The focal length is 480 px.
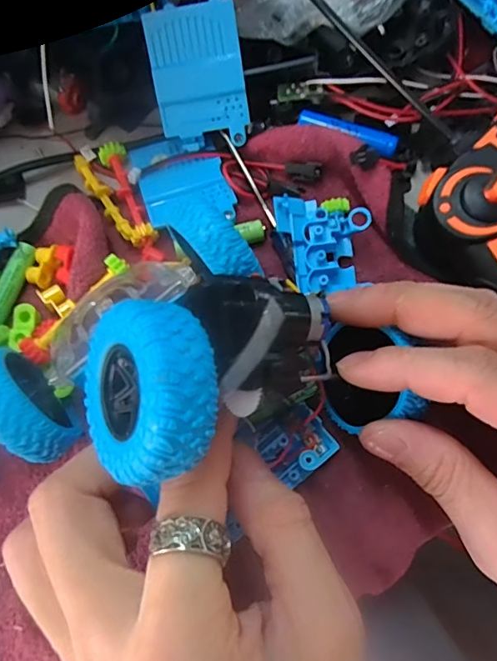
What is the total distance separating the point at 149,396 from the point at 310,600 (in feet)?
0.264

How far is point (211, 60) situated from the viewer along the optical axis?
0.227m

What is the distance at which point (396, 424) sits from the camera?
0.555ft

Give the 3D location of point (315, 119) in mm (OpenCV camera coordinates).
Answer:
(33, -105, 240)

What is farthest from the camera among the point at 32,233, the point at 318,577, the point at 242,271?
the point at 32,233

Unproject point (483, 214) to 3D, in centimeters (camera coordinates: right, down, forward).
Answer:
(9.7, -4.8, 19.7)

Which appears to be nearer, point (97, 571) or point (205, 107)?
point (97, 571)

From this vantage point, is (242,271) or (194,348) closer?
(194,348)

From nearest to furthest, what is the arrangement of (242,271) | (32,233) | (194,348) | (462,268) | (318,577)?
(194,348) < (318,577) < (242,271) < (462,268) < (32,233)

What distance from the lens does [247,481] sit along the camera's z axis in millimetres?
159

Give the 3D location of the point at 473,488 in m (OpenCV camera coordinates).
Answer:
(0.076, 0.053, 0.160)

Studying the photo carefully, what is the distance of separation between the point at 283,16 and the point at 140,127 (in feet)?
0.302

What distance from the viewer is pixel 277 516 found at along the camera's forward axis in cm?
14.7

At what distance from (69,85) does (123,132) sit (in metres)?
0.034

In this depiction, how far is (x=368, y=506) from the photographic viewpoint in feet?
0.656

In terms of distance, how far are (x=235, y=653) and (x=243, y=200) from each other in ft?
0.612

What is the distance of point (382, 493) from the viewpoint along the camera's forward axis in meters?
0.202

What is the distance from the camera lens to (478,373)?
14.5 centimetres

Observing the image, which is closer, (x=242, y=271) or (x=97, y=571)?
(x=97, y=571)

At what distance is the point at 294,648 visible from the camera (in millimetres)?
134

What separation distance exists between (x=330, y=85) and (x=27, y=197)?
0.536 feet

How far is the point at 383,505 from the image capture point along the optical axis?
20.1 cm
